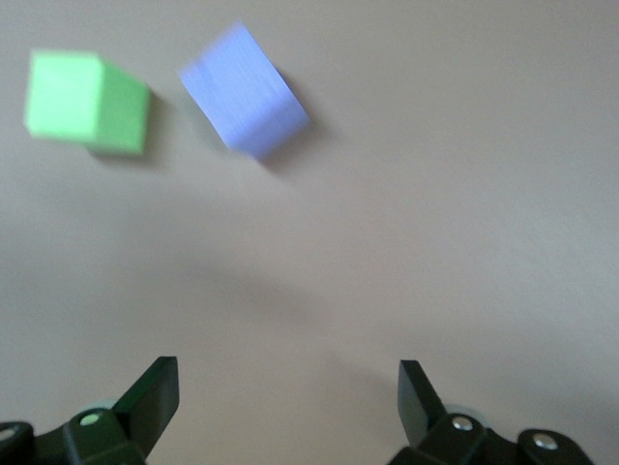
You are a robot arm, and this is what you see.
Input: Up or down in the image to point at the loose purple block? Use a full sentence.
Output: Going by the hand-eye camera, the hand must shift toward the loose purple block up.
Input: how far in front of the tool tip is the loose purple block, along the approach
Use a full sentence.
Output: Along the tool axis, the loose purple block sits beyond the tool tip by 10.8 centimetres.
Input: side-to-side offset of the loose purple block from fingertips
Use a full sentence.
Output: The off-center distance of the loose purple block from the gripper centerline is 3.6 centimetres to the left.
